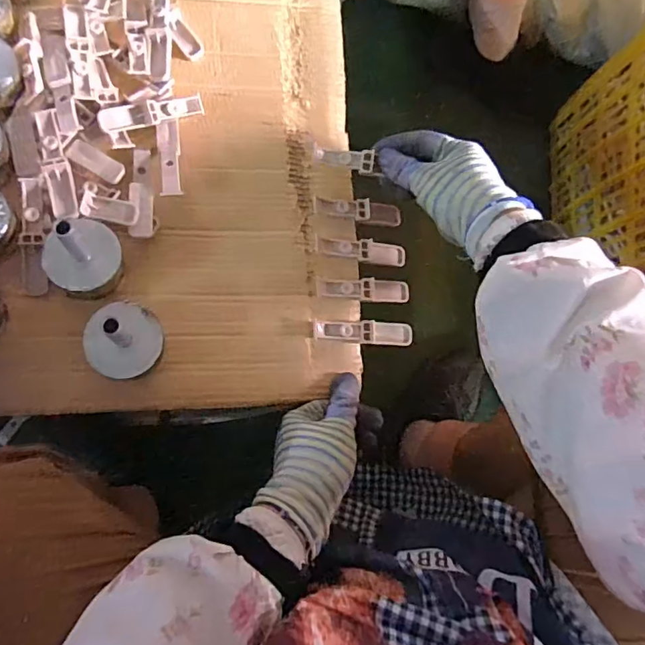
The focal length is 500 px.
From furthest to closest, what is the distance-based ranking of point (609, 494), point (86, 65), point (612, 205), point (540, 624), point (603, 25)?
point (603, 25)
point (612, 205)
point (86, 65)
point (540, 624)
point (609, 494)

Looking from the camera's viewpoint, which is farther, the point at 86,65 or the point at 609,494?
the point at 86,65

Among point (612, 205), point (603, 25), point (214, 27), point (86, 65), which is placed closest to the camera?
point (86, 65)

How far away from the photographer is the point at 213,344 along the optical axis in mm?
450

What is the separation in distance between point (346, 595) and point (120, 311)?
265 mm

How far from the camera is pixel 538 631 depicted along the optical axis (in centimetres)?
36.9

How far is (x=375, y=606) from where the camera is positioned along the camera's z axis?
348 millimetres

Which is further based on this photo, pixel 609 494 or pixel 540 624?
pixel 540 624

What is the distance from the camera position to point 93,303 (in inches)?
16.36

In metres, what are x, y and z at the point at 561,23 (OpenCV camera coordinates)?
(0.373, -0.474, 0.799)

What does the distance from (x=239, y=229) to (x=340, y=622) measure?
0.323 m

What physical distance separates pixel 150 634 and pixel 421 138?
428 mm

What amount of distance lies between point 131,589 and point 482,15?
0.864m

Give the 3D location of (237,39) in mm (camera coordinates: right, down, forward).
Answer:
(-88, -293, 491)

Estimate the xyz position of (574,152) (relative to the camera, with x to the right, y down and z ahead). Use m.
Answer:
(0.393, -0.271, 0.812)

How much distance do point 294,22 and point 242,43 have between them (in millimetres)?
64

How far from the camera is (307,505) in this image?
0.376 m

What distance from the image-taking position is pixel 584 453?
30.6cm

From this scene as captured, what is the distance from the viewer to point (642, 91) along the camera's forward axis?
0.678 metres

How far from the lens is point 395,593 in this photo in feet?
1.238

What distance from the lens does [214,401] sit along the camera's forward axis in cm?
45.1

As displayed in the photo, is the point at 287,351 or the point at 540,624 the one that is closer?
the point at 540,624

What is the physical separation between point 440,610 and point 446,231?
28.5 cm
